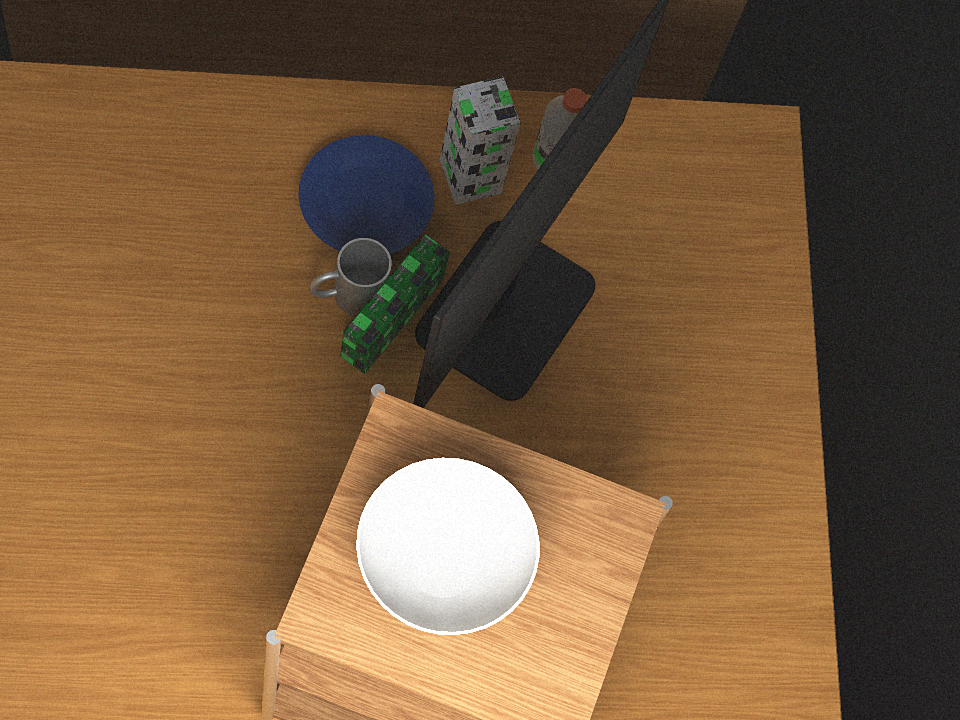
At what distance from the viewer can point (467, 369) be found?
8.464 ft

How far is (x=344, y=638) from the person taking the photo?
2.04 metres

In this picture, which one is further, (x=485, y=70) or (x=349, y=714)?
(x=485, y=70)

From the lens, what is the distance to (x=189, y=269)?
102.30 inches

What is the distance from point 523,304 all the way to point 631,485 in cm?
28.2

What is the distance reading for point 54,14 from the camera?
3.22 metres

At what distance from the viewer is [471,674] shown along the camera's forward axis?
204.4cm

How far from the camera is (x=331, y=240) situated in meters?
2.62

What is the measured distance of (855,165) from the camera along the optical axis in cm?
349.6

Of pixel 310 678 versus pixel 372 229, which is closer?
pixel 310 678

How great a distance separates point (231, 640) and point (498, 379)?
0.48m

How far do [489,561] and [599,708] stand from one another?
44.1 centimetres

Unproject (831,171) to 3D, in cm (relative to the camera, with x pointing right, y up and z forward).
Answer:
(62.0, 33.2, 348.5)

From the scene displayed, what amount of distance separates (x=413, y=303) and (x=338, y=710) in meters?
0.53

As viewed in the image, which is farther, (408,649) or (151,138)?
(151,138)

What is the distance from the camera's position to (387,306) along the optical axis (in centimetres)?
251.5

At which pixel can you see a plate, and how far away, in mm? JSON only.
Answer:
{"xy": [366, 193], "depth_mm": 2665}

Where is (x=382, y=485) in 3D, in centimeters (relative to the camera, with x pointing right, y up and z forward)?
(-10.1, -12.9, 203.9)

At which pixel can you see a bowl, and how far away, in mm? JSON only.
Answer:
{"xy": [447, 546], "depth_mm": 2088}
